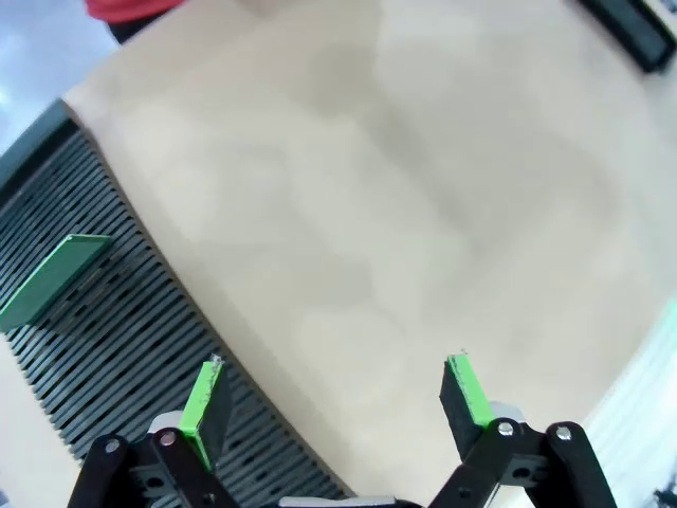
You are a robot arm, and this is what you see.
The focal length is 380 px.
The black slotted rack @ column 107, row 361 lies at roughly 26 cm from the camera.
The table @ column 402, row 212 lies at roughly 31 cm from the camera.
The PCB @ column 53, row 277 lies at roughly 23 cm from the camera.
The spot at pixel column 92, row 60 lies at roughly 123 cm from the camera.
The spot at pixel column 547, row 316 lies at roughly 30 cm from the camera.
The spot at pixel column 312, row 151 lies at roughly 31 cm from the camera.
